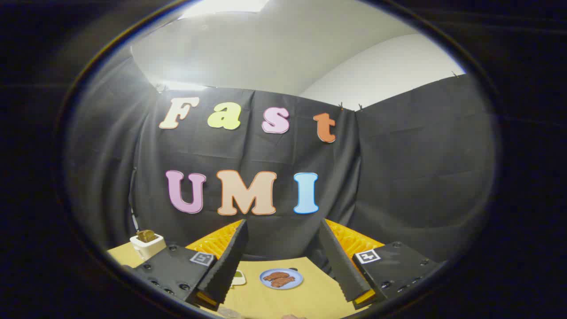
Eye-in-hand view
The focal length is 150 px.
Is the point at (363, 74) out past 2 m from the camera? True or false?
false

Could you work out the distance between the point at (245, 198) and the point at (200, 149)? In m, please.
0.46 m

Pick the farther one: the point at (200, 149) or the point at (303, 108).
the point at (303, 108)

